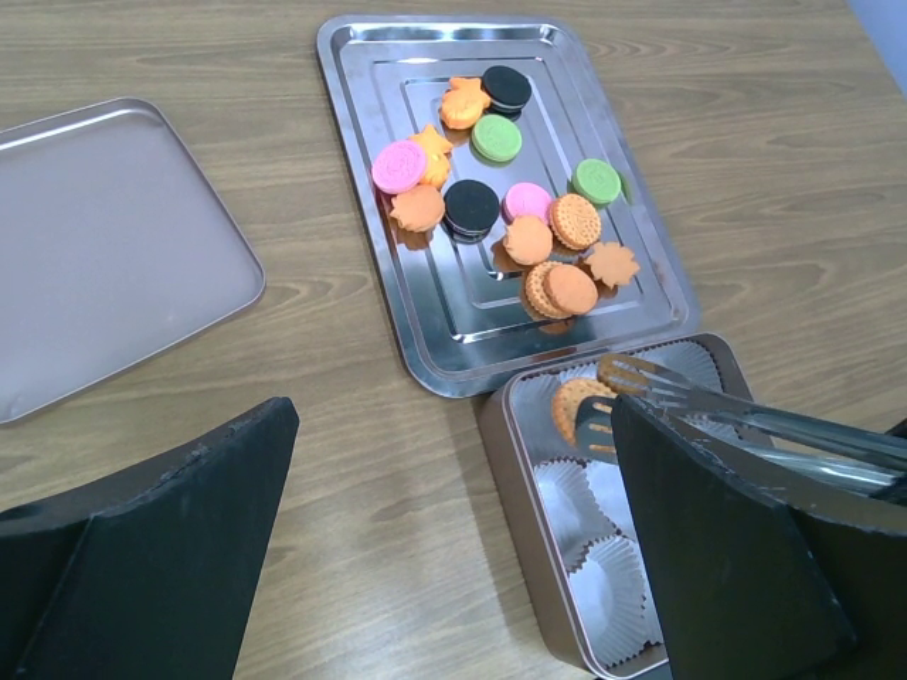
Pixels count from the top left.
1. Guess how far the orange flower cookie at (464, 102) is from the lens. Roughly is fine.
470 mm
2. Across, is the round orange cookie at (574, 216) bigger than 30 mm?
yes
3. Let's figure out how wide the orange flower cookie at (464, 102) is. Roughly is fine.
42 mm
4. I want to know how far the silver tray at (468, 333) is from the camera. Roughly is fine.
414 mm
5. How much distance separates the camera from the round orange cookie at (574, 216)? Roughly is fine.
457 mm
